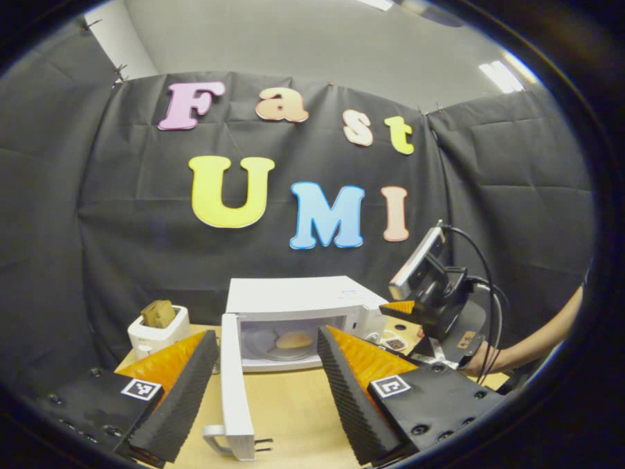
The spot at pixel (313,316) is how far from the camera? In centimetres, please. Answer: 50.0 cm
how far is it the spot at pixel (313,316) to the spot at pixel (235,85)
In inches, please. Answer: 45.8 in
